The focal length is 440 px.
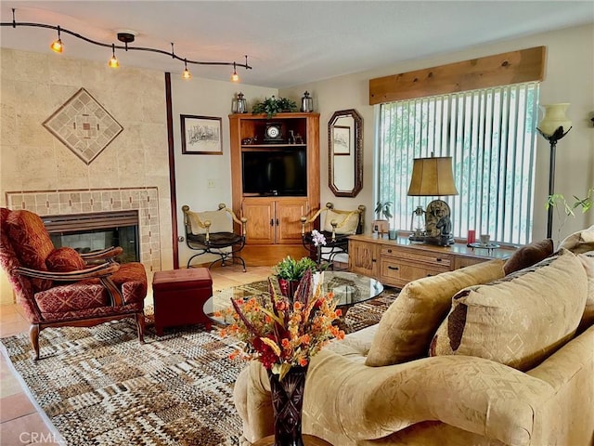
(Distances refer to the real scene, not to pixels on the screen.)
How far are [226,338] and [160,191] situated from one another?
2.68 metres

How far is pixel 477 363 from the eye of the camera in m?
1.17

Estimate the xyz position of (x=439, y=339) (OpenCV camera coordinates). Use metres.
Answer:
(0.43, 0.35, 1.33)

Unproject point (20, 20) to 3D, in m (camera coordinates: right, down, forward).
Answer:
(-2.19, -1.60, 3.51)

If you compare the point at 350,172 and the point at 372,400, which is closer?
the point at 372,400

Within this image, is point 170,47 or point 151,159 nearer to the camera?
point 170,47

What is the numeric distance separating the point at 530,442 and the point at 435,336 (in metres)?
0.39

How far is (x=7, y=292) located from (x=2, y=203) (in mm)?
910

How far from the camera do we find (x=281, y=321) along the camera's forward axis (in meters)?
1.18

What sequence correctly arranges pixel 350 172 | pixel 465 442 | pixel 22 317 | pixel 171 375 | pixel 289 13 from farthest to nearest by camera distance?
pixel 350 172 → pixel 22 317 → pixel 289 13 → pixel 171 375 → pixel 465 442

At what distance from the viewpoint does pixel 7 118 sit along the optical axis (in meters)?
4.35

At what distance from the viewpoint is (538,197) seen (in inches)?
160

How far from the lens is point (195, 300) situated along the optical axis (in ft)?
11.5

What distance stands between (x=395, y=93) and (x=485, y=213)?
5.52 feet

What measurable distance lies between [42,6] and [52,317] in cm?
222

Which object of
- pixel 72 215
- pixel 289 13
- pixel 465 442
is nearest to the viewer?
pixel 465 442

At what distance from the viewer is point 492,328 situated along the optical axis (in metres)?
1.20

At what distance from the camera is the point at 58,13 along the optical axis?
3.32 m

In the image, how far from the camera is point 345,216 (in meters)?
5.76

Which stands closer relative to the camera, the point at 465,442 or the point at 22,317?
the point at 465,442

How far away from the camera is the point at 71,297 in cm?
310

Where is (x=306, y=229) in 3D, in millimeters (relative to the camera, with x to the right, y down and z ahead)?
(134, 95, 6051)

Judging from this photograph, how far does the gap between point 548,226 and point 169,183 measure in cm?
419
